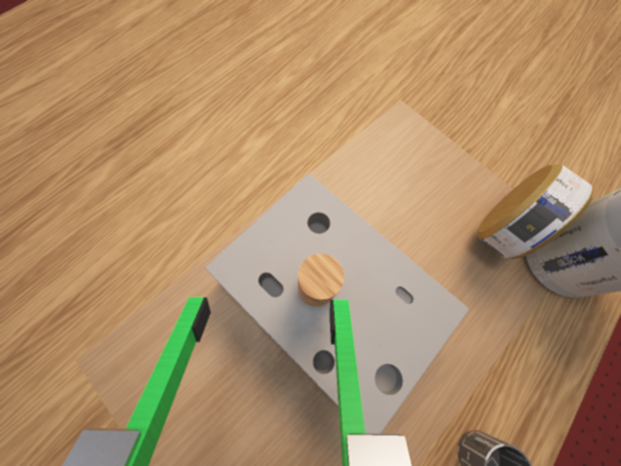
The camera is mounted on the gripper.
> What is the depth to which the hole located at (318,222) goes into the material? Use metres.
0.024
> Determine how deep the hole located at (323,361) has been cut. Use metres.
0.025
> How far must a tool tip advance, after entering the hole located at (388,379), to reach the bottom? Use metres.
0.014
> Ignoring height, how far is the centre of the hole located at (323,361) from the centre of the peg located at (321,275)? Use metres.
0.051
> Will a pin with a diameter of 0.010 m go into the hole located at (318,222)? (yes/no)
yes
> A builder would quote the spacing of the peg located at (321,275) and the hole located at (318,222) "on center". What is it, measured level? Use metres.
0.052
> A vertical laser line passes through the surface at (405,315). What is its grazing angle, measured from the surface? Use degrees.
90
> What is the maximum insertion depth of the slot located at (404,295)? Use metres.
0.005
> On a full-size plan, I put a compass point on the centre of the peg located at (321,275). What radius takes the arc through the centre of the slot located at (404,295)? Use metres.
0.066
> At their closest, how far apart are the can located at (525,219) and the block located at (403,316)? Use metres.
0.069
